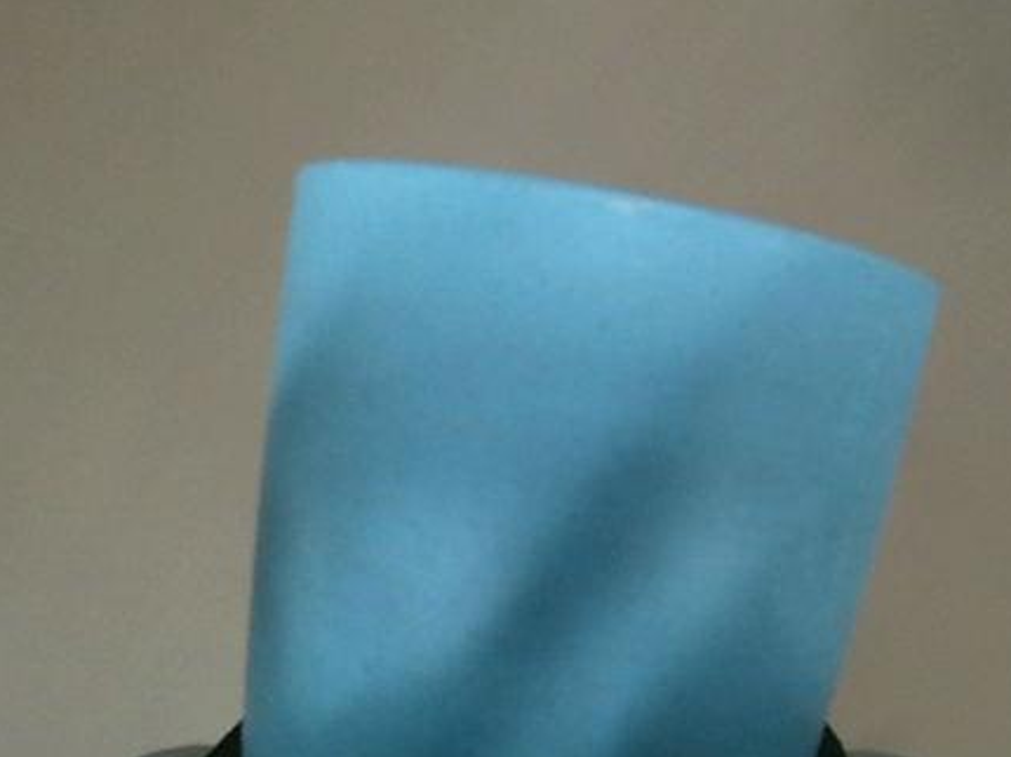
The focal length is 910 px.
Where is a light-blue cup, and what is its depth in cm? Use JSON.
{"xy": [588, 426], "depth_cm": 9.0}
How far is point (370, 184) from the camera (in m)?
0.092
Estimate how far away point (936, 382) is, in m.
0.385
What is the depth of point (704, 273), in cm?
8.9
